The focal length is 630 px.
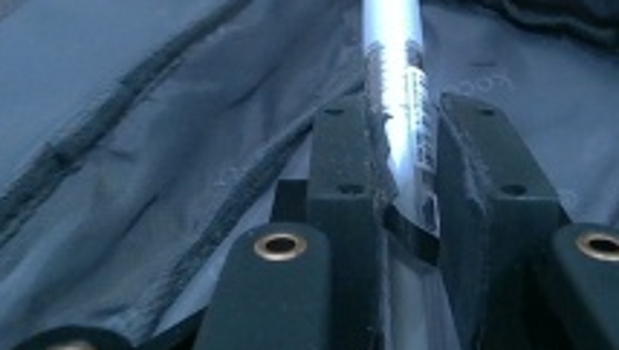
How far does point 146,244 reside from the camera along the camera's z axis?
0.160 m

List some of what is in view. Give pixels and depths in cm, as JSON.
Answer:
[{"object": "pen", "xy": [389, 10], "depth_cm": 12.6}]

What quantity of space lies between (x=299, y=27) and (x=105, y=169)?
0.224ft

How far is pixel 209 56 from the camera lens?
0.163 metres

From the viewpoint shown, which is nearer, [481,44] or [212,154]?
[212,154]

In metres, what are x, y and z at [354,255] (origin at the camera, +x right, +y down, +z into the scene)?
(0.006, 0.010, 0.079)

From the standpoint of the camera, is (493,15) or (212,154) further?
(493,15)

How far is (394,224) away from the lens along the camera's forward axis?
9.4 centimetres

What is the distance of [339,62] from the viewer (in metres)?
0.192

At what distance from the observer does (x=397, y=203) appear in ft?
0.312

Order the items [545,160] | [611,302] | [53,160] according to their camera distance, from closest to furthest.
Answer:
[611,302], [53,160], [545,160]

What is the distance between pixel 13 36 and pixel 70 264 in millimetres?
83

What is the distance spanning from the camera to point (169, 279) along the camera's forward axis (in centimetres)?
15.9

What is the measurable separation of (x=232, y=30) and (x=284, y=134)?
0.032m

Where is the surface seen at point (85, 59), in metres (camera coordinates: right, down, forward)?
(-0.058, -0.031, 0.165)

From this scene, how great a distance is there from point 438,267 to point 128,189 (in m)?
0.087

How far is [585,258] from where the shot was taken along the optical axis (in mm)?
68

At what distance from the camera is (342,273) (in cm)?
8.0
